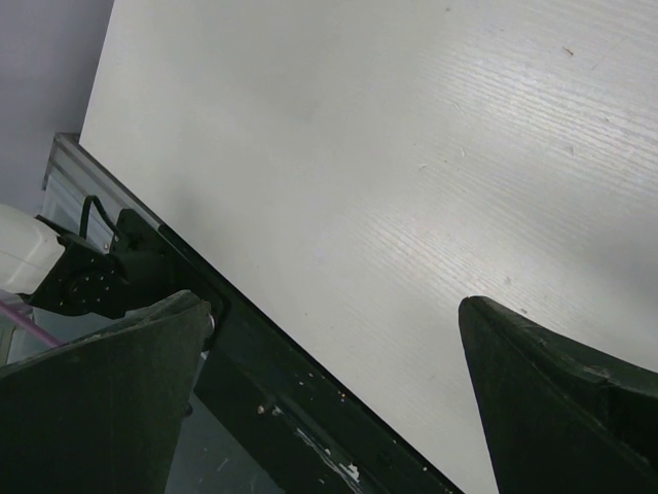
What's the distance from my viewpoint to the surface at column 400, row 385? around 35.6 cm
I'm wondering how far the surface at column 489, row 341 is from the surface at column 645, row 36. around 24.2 cm
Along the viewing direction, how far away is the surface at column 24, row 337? around 73.3 cm
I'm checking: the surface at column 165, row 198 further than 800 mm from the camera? no
